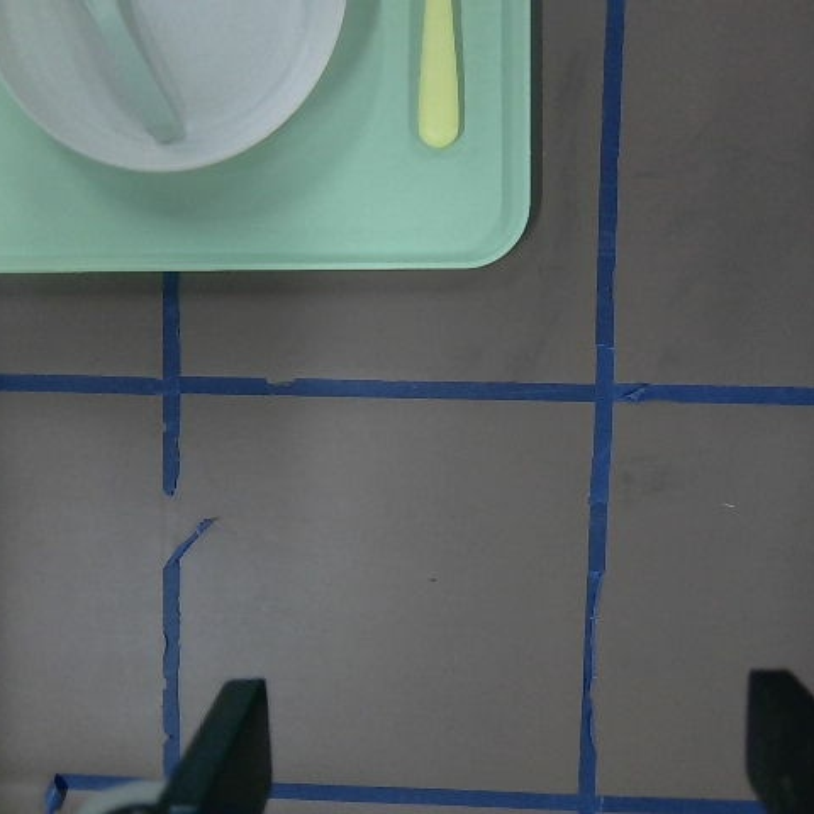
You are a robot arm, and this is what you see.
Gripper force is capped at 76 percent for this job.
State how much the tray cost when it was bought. Can't tell from the photo
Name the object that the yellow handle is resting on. The green tray
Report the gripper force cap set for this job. 76 percent
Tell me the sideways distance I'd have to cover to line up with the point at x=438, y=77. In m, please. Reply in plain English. From here, 0.018 m to the left.
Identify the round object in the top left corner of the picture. It is a pale, whitish bowl.
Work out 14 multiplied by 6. 84
